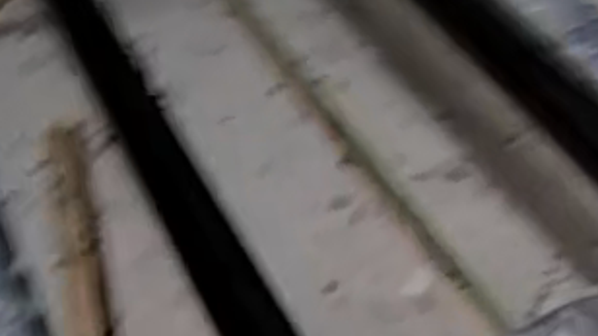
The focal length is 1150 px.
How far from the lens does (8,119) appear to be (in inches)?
91.81

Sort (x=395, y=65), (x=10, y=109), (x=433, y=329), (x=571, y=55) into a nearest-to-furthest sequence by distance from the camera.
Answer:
(x=571, y=55), (x=433, y=329), (x=395, y=65), (x=10, y=109)

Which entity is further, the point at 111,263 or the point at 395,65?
the point at 395,65

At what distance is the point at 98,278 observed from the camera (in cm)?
178.5

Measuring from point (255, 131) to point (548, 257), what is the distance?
1.749 ft

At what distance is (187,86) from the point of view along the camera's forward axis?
1970 millimetres

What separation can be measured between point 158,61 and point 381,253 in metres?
0.531

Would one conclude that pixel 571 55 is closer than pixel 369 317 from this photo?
Yes

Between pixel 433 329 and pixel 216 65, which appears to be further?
pixel 216 65

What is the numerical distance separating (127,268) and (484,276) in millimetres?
542

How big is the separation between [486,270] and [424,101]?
0.433m

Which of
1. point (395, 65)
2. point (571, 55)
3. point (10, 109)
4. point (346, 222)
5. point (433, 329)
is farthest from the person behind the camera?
point (10, 109)

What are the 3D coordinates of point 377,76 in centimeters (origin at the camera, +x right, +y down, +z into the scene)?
(14.0, -16.3, 203.6)

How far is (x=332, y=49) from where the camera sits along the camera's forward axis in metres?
2.073

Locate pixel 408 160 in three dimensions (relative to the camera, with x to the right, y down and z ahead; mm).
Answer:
(180, -13, 1872)

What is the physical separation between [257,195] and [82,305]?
312mm

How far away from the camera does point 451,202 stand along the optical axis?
5.915 feet

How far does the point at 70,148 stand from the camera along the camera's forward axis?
6.526 ft

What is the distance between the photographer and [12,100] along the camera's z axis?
231.8 cm

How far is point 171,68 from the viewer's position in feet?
6.514

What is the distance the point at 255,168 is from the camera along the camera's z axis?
1.876 m

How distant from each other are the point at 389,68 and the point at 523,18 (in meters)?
1.196

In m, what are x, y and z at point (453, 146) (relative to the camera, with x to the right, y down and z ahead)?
(0.261, -0.036, 1.925)
